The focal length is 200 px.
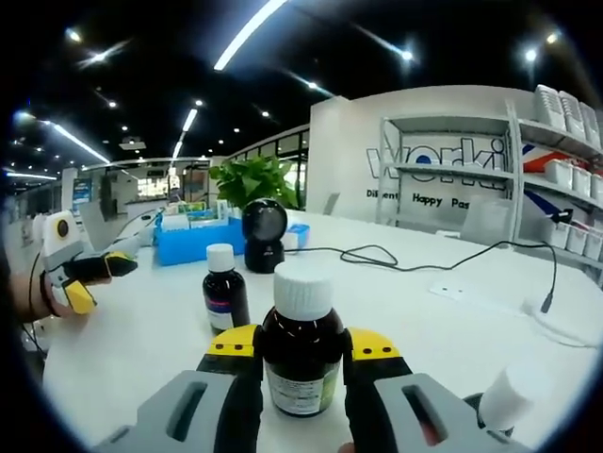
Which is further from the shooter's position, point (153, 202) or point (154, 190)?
point (154, 190)

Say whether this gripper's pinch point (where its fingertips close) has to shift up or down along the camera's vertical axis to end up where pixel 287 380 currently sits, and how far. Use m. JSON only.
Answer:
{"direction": "down", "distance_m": 0.023}

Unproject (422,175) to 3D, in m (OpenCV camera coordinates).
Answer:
(1.435, -0.739, 2.163)

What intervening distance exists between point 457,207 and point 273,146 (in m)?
4.794

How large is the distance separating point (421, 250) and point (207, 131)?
19.580ft

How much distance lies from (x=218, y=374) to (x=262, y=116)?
4.970m

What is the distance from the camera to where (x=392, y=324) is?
0.214 meters

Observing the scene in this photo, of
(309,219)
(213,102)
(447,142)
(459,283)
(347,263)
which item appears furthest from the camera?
(213,102)

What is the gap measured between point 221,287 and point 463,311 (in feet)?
1.045

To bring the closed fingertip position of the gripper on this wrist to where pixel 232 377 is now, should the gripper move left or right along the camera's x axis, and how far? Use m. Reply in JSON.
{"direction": "left", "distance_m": 0.039}

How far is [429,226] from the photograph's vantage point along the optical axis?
2126 mm

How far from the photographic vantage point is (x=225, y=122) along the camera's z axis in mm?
4183

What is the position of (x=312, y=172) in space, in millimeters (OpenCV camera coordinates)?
(52, -1069, 3382)

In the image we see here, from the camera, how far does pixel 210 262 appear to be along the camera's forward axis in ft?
0.577

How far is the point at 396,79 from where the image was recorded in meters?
2.040

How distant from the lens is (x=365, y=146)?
2740 mm

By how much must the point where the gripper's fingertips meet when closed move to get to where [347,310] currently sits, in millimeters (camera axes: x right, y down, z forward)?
(39, 47, 123)

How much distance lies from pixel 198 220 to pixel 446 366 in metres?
0.548

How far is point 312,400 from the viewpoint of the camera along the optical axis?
8.8cm

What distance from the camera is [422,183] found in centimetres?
218.2

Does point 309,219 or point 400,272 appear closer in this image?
point 400,272

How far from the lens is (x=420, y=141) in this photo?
2082 millimetres

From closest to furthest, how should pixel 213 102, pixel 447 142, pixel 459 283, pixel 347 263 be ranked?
pixel 459 283 < pixel 347 263 < pixel 447 142 < pixel 213 102

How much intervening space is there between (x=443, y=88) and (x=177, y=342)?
312.7cm

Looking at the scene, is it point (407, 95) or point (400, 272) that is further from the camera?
point (407, 95)

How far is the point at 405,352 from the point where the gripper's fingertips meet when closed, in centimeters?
11.7

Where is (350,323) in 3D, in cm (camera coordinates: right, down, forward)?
(4.9, 10.9, 22.2)
